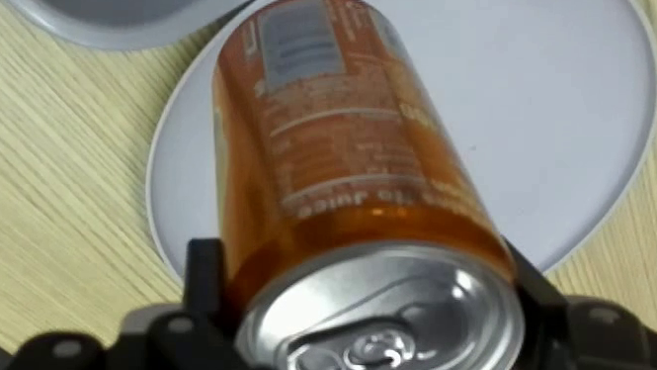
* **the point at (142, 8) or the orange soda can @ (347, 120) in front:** the orange soda can @ (347, 120)
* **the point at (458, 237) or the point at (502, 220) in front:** the point at (458, 237)
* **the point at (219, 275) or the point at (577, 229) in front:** the point at (219, 275)
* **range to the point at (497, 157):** 41.1 centimeters
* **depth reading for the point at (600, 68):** 38.4 centimeters
